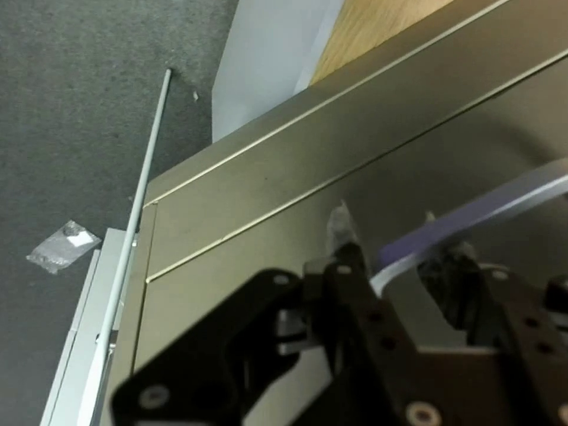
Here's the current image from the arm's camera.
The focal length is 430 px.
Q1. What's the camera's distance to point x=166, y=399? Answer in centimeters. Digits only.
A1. 8.0

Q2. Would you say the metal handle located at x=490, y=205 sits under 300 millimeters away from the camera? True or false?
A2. true

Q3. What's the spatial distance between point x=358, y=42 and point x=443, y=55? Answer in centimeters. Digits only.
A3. 8.2

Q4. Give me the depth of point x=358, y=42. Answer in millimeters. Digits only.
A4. 354

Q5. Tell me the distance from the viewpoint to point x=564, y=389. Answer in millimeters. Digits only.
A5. 71

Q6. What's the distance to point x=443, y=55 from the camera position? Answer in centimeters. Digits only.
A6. 29.6

